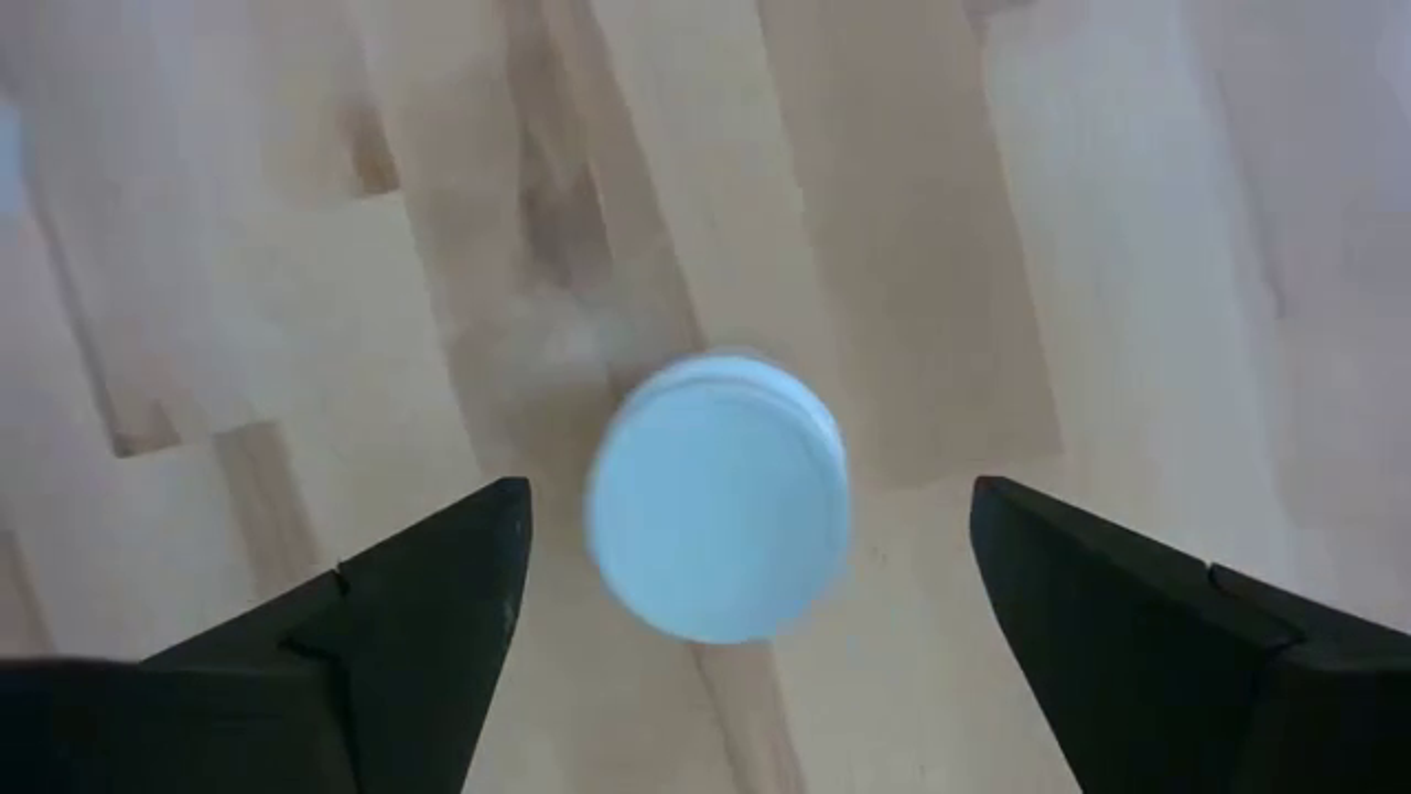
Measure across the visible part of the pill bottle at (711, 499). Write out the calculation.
True size ~ 3.5 cm
Edge pixels: (585, 499), (849, 499)
Size in pixels = 849 - 585 = 264 px
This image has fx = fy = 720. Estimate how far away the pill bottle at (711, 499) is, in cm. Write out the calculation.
Depth = focal length * true size / size in pixels = 720 * 3.5 / 264 = 9.5 cm
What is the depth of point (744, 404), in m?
0.093
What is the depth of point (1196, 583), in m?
0.071
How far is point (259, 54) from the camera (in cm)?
16.1
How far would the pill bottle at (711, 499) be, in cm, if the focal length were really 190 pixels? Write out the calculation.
Depth = focal length * true size / size in pixels = 190 * 3.5 / 264 = 2.5 cm
